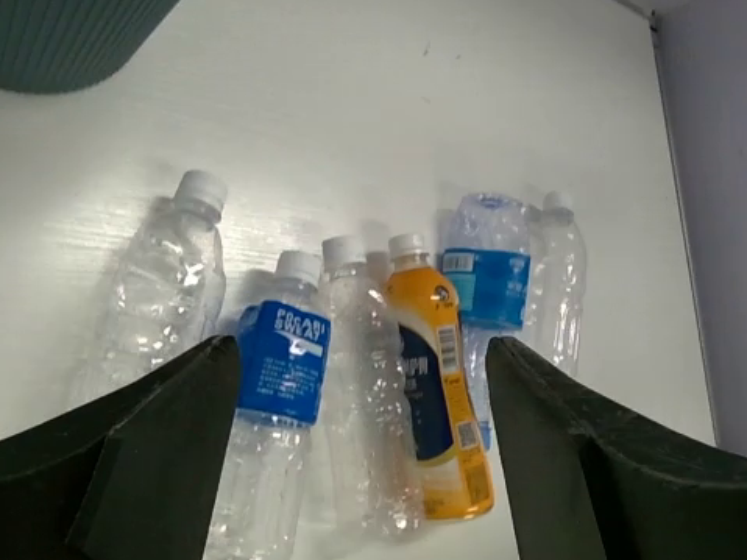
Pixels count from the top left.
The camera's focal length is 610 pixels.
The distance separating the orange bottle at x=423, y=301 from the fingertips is 31 cm.
